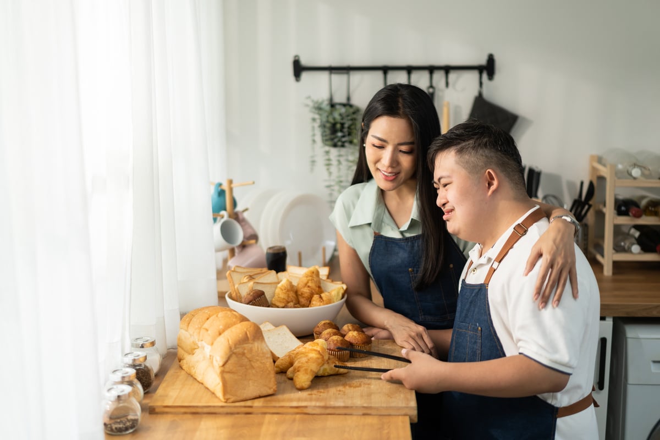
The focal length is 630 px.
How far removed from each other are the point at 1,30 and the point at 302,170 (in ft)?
7.35

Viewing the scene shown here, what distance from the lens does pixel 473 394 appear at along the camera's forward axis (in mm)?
1302

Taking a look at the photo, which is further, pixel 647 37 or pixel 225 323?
pixel 647 37

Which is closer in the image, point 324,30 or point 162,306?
point 162,306

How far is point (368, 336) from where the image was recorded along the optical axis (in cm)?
149

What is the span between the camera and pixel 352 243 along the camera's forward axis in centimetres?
180

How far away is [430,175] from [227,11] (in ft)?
5.61

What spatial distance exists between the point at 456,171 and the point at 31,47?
80cm

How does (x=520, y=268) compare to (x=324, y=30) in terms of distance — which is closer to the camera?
(x=520, y=268)

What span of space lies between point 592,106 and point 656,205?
1.76 ft

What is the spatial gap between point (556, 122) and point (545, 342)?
6.70 ft

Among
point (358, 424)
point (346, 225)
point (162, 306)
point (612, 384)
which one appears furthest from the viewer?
point (612, 384)

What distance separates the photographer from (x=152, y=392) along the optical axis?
1356 millimetres

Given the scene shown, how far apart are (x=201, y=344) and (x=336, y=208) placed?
64 cm

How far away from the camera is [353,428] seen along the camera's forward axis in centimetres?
116

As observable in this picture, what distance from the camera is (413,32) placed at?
9.50 ft

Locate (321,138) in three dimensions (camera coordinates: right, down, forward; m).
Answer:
(-0.04, -0.39, 3.00)

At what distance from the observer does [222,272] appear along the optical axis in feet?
8.25

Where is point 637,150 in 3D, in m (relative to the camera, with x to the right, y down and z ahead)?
(1.41, -0.32, 2.89)

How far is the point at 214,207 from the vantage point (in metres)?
2.34

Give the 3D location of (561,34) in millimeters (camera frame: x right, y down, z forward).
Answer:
(1054, -843, 2861)

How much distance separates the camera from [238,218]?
2.37m

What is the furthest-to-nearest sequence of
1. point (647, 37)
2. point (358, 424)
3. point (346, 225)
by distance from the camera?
point (647, 37) → point (346, 225) → point (358, 424)
